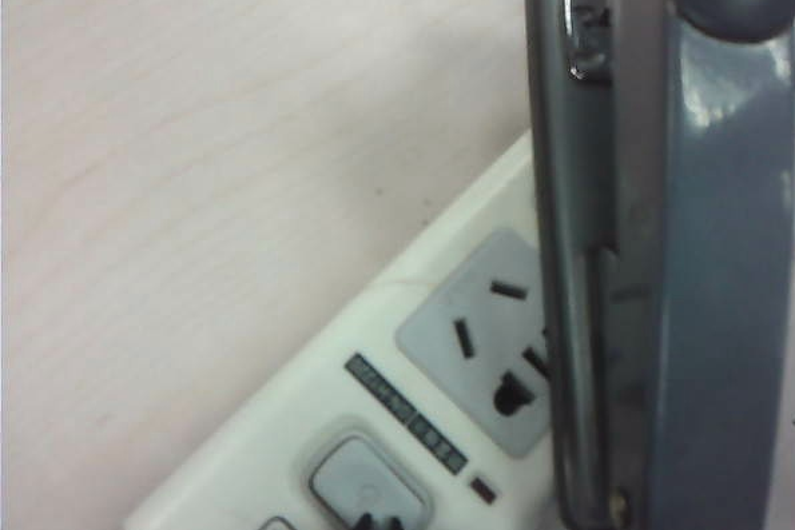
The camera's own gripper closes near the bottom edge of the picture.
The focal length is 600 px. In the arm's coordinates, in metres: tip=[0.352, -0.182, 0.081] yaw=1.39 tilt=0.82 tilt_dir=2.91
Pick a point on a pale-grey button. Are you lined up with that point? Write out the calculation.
Pale-grey button: pixel (364, 475)
Going straight down, the gripper lands at: (381, 522)
Error right in the image ≈ -0.003 m
Error up in the image ≈ 0.008 m
Image right, in the arm's axes = (cos(yaw), sin(yaw)) = (cos(1.39), sin(1.39)) = (0.180, 0.984)
Image up, in the arm's axes = (-sin(yaw), cos(yaw)) = (-0.984, 0.180)
Move = error right × image right + error up × image up = -0.003 × (0.180, 0.984) + 0.008 × (-0.984, 0.180) = (-0.008, -0.002) m
New position = tip + move = (0.352, -0.182) + (-0.008, -0.002) = (0.344, -0.184) m
Length of the move = √((-0.008)² + (-0.002)²) = 0.008 m
Lined up (within 0.02 m)? 0.008 < 0.02, so yes
